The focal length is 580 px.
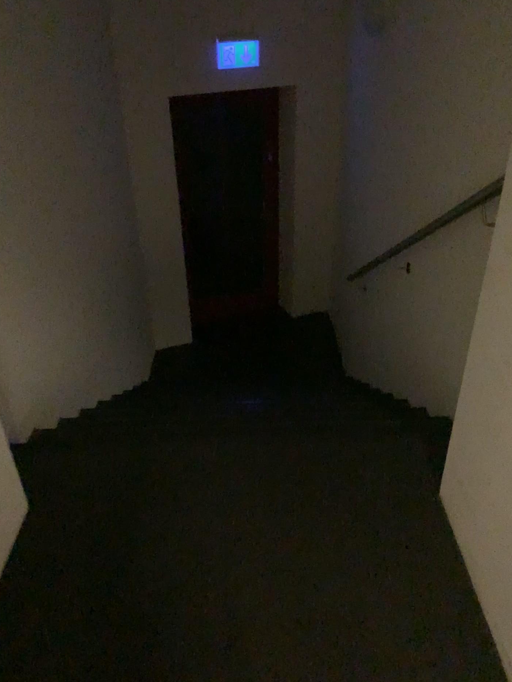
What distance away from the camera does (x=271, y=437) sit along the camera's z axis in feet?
6.82

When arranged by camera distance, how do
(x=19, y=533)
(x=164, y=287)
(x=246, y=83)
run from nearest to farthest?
(x=19, y=533) → (x=246, y=83) → (x=164, y=287)

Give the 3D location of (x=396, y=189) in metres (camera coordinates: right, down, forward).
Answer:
(0.72, -0.78, 2.95)

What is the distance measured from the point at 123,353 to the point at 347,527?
2.57m

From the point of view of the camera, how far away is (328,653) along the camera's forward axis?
1.36 metres

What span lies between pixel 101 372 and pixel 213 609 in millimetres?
2029

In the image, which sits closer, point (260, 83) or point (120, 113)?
point (120, 113)

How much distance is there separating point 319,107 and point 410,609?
407cm

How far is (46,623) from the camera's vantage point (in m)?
1.43

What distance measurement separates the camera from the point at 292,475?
1839 mm

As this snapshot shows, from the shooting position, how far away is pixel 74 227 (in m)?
2.86

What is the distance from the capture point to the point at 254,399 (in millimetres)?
2960

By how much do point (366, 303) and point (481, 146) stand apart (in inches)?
76.5

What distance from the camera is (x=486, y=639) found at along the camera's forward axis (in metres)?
1.36

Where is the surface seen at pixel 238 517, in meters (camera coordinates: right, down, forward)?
(-0.05, 0.51, 1.69)

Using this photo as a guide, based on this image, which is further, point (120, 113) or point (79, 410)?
point (120, 113)

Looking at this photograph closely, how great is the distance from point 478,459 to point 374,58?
8.84ft

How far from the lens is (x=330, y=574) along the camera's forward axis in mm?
1527

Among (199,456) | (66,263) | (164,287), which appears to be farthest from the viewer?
(164,287)

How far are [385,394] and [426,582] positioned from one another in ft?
5.63

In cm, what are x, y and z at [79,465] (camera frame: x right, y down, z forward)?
(-58, 41, 191)

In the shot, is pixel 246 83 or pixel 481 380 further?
pixel 246 83

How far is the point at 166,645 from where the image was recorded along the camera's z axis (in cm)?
138
